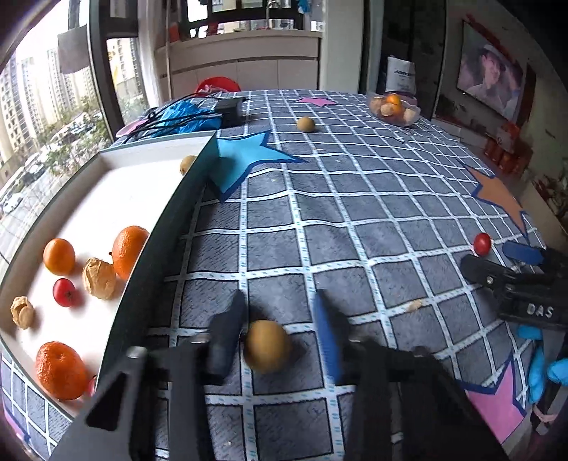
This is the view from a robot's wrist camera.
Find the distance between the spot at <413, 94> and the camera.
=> The camera is 123.1 cm from the spot at <413, 94>.
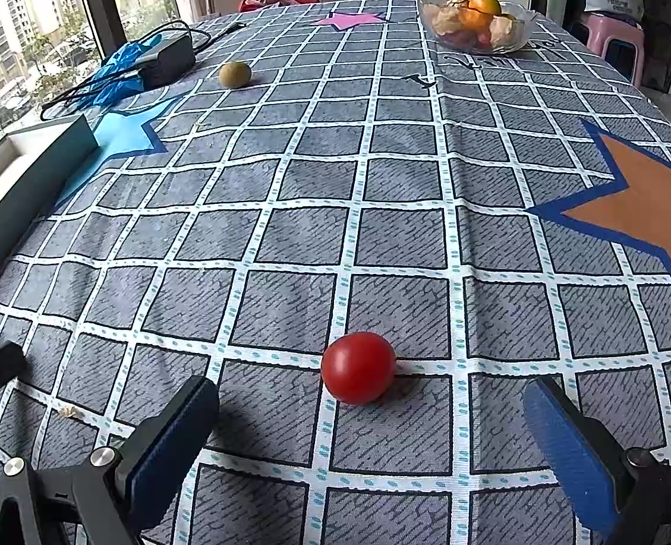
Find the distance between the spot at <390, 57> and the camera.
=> The camera is 29.0 cm from the spot at <390, 57>.
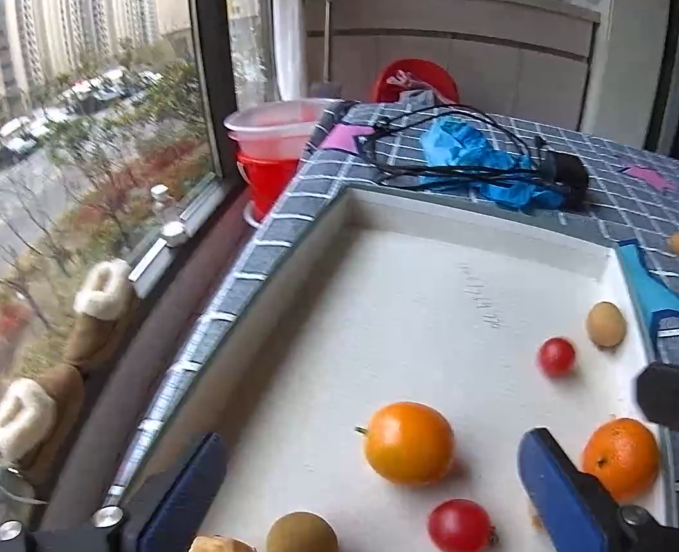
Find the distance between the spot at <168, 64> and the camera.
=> The camera is 102.3 cm from the spot at <168, 64>.
